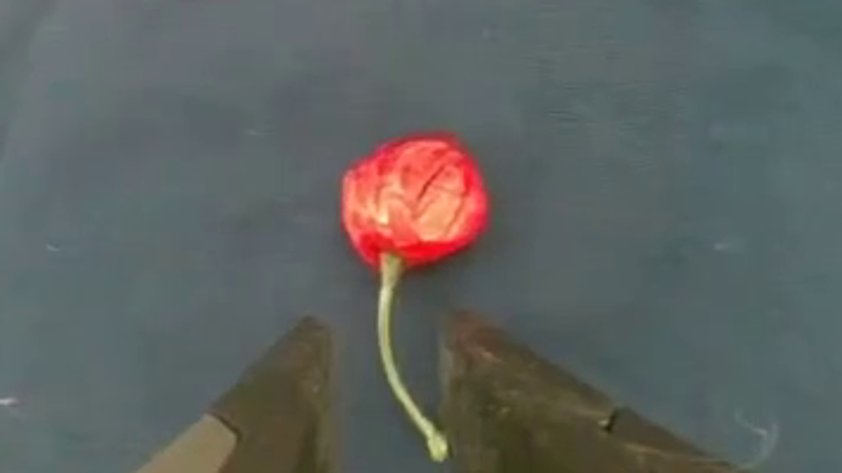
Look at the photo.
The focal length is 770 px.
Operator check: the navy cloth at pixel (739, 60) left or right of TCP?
right
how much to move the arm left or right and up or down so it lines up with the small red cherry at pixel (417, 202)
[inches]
right: 0.2 inches; up: 0.7 inches
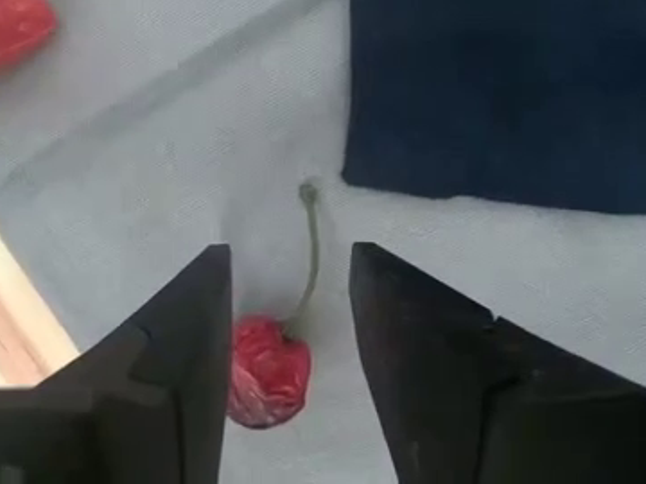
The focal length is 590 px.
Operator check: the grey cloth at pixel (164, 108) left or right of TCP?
left
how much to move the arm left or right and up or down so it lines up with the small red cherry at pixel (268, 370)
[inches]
left: 0.2 inches; down: 0.8 inches
